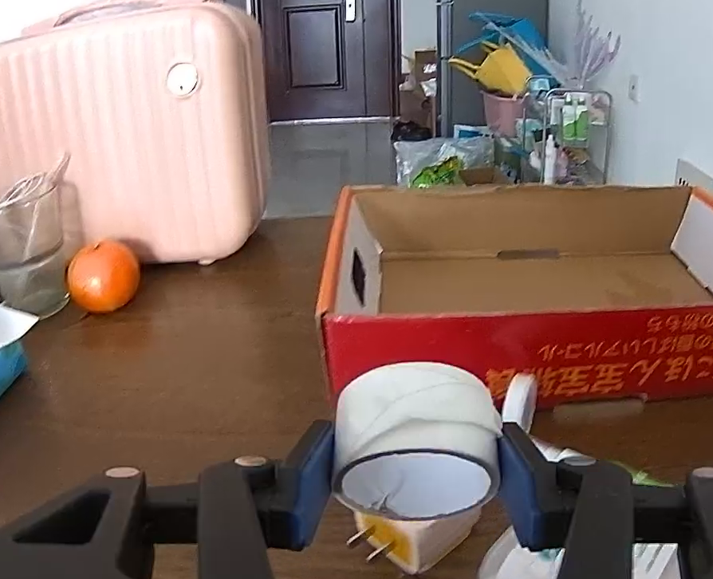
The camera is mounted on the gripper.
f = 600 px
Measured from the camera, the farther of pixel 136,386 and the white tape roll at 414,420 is pixel 136,386.
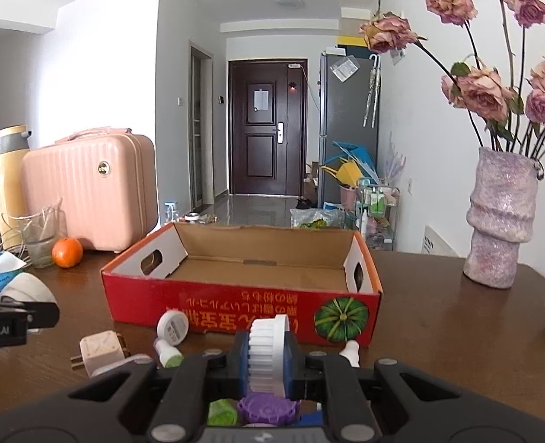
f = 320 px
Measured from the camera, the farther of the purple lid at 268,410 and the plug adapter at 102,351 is the plug adapter.
